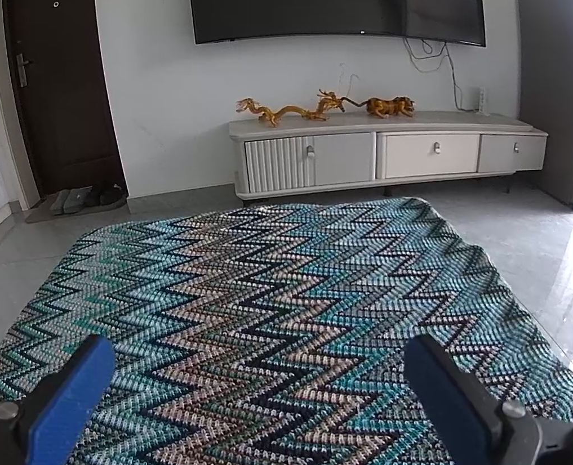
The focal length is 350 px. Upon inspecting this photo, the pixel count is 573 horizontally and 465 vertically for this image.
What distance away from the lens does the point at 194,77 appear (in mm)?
1472

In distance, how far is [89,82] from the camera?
1866 millimetres

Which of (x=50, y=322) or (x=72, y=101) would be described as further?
(x=72, y=101)

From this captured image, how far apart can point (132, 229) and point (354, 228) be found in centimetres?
33.9

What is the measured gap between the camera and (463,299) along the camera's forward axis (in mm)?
329

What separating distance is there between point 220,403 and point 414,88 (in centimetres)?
185.4

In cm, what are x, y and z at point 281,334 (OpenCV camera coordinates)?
(-0.3, 9.4, 31.2)

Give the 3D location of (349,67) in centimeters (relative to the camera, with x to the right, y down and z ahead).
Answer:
(32.5, -81.9, 156.9)

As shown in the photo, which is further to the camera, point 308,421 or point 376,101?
point 376,101

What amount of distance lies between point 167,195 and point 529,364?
68.59 inches

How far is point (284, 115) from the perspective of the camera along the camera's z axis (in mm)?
1593

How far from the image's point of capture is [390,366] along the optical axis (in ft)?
0.879

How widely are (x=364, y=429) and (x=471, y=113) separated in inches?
78.70

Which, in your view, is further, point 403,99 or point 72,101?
point 72,101

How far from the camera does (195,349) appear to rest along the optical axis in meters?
0.297

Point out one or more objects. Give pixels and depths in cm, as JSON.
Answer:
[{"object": "white TV cabinet", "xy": [383, 153], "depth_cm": 151.2}, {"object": "zigzag-knit cloth", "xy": [265, 305], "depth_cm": 34.9}, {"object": "dark entrance door", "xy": [57, 69], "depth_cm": 178.2}]

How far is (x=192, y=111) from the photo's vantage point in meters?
1.549

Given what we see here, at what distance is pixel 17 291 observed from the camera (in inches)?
46.97
